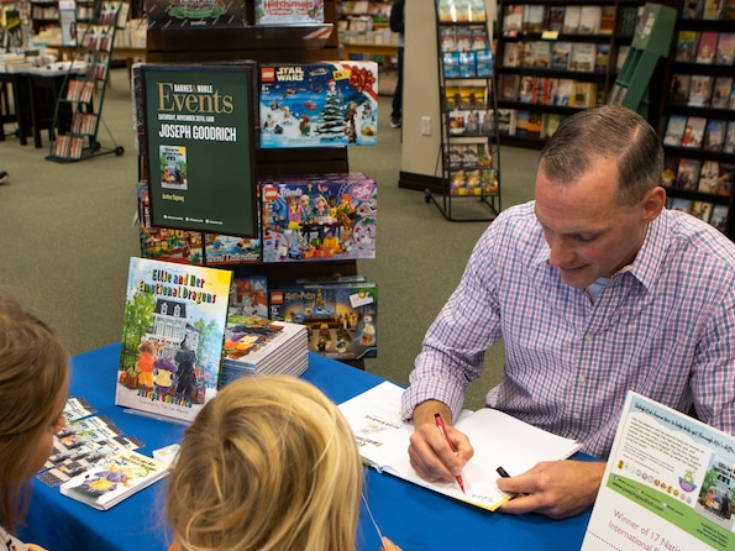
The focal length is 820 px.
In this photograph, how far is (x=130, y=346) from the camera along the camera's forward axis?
6.10 feet

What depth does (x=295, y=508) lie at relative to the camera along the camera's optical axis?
0.96 metres

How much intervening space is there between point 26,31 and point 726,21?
29.9 feet

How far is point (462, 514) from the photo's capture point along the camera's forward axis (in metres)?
1.48

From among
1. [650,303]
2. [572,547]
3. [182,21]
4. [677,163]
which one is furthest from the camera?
[677,163]

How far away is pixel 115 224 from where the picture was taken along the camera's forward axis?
658 cm

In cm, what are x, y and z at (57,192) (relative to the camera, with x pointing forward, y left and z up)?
(755, 293, 79)

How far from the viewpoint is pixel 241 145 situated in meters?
2.39

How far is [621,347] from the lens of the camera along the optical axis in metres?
1.78

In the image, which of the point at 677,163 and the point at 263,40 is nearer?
the point at 263,40

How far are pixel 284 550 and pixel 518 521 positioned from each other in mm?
646

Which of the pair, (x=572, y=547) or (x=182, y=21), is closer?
(x=572, y=547)

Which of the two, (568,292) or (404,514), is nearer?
(404,514)

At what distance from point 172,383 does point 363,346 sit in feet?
4.61

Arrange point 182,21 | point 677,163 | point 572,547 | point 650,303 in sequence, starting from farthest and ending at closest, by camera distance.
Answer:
point 677,163
point 182,21
point 650,303
point 572,547

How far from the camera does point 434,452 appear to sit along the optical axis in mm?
1582

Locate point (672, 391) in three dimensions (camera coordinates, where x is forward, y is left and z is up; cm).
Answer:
(177, -64, -25)

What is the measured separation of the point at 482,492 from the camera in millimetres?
1532

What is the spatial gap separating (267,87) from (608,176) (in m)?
1.46

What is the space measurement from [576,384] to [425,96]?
5830 millimetres

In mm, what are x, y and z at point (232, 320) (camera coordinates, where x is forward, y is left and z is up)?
(2161, 362, -121)

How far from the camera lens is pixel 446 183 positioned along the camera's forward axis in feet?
23.1

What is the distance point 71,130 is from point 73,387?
26.7 ft
